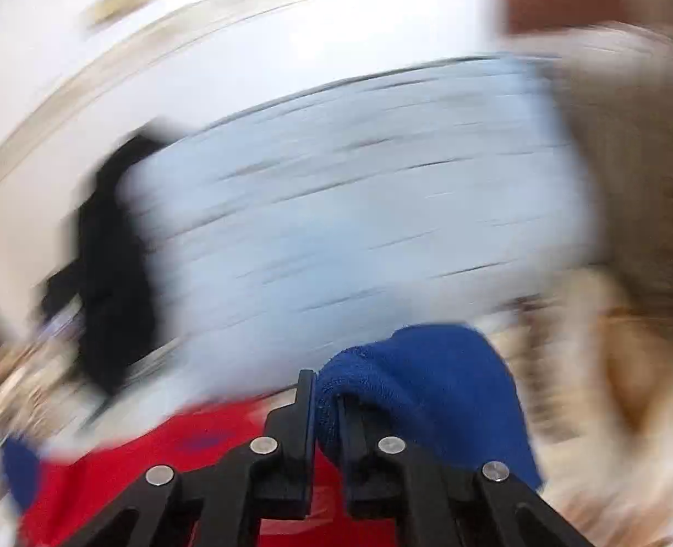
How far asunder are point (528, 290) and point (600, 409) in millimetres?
159

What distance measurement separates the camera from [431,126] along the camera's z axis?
0.378 m

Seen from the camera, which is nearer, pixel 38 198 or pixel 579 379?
pixel 579 379

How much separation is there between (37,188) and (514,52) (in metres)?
1.202

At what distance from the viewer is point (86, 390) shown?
1.460ft

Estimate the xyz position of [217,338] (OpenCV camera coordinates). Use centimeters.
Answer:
(-13.3, 7.2, 35.8)

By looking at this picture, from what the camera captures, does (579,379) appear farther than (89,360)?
No

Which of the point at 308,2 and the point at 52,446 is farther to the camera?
the point at 308,2

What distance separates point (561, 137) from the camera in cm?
35.7

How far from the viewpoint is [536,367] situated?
28.6 cm

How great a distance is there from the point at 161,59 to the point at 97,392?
27.81 inches

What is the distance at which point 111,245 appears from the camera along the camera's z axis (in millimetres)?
502

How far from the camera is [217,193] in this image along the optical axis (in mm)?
393

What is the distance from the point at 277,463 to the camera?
6.9 cm

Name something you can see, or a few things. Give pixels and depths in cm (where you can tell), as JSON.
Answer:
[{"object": "bunched blue sleeve cuff", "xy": [425, 386]}, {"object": "pale pillow", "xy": [360, 220], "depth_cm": 37.0}]

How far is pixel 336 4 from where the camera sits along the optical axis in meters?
0.549

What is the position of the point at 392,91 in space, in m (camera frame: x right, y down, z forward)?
(0.073, -0.231, 0.384)

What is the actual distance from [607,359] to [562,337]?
0.186 ft
